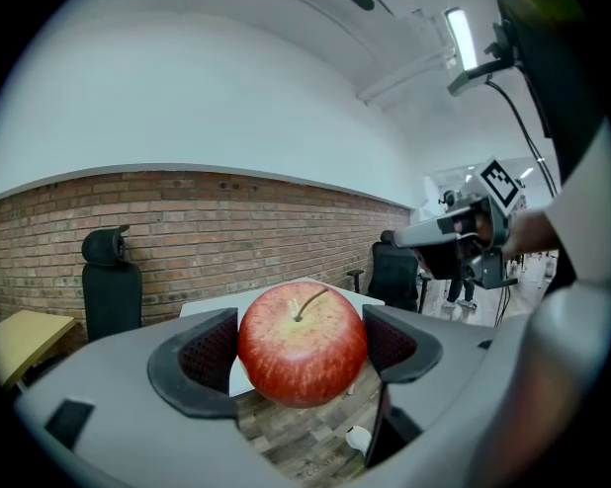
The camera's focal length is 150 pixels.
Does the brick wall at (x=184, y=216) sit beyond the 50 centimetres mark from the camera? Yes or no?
Yes.

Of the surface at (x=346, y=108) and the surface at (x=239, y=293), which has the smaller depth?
The surface at (x=239, y=293).

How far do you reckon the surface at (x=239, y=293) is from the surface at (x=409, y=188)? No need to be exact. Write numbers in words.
Three hundred one centimetres.

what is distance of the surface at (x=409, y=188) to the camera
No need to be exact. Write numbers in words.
Two hundred twenty-nine centimetres.

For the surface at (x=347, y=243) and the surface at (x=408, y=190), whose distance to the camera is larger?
The surface at (x=408, y=190).

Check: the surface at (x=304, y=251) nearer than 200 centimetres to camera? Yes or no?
Yes.

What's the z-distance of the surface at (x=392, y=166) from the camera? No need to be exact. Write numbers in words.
One hundred seventy-nine centimetres.

